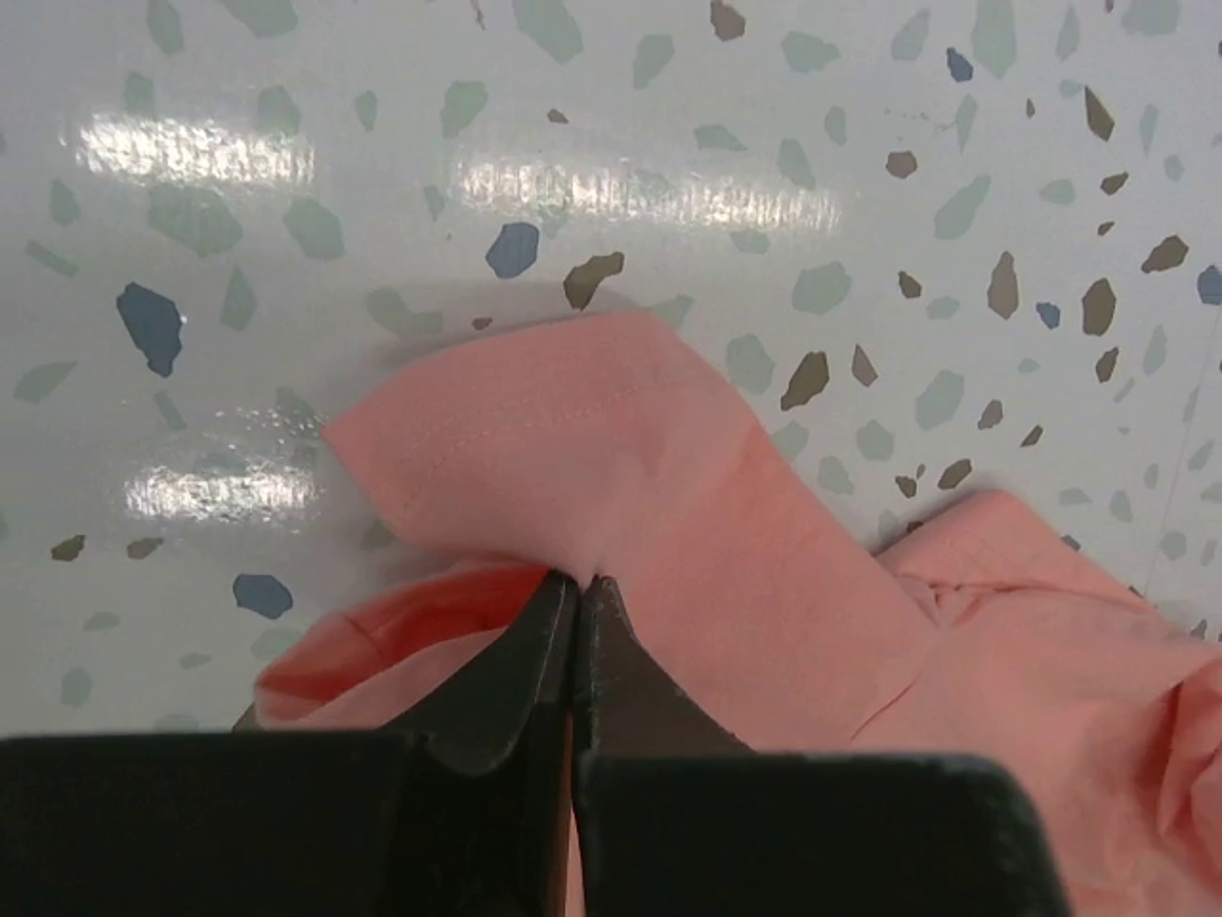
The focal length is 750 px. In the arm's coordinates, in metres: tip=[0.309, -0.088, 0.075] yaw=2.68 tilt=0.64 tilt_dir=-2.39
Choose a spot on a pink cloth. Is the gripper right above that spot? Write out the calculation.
Pink cloth: pixel (652, 516)
Going straight down, the gripper lands at: (531, 492)
Offset right in the image ≈ 0.026 m
Offset up in the image ≈ 0.001 m
Image right, in the arm's axes = (cos(yaw), sin(yaw)) = (cos(2.68), sin(2.68)) = (-0.895, 0.445)
Image up, in the arm's axes = (-sin(yaw), cos(yaw)) = (-0.445, -0.895)
Move = offset right · image right + offset up · image up = 0.026 · (-0.895, 0.445) + 0.001 · (-0.445, -0.895) = (-0.024, 0.011) m
New position = tip + move = (0.309, -0.088) + (-0.024, 0.011) = (0.285, -0.077) m
Distance to move = √((-0.024)² + 0.011²) = 0.026 m
Lined up (within 0.02 m)? 0.026 ≥ 0.02, so no
